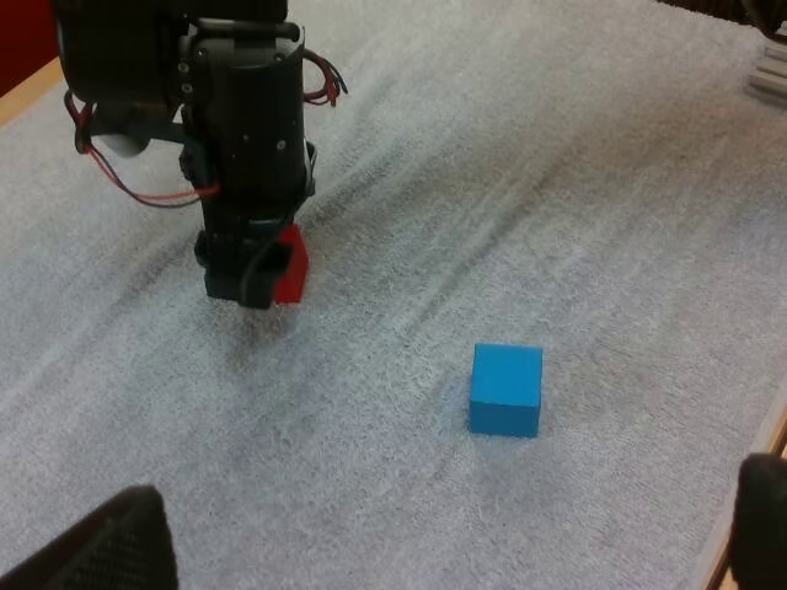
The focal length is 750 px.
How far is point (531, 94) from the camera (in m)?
0.62
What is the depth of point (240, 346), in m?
0.51
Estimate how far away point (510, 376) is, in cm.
42.8
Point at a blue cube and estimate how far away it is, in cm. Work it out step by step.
Position in the image: (507, 389)
Edges: (502, 435), (510, 345)
Span in the image = sqrt((510 - 502)^2 + (435 - 345)^2) = 90 px
True span ≈ 5.4 cm
Distance from the camera = focal length * true span / span in the image = 750 * 5.4 / 90 = 45.0 cm
